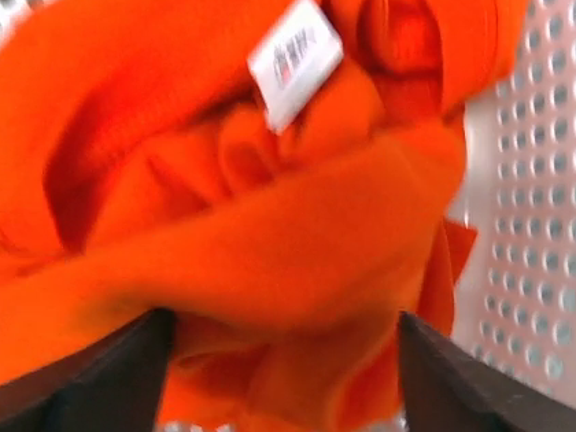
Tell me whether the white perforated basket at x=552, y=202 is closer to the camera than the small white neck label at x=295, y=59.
No
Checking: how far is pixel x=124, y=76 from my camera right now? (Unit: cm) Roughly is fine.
Approx. 17 centimetres
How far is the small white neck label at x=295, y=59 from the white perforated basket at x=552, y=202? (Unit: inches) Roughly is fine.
Approx. 4 inches
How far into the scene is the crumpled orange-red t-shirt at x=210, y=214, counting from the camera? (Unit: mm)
Approx. 138 millimetres
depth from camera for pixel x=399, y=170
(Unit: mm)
Approx. 141 millimetres
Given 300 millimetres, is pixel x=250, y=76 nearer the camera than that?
Yes
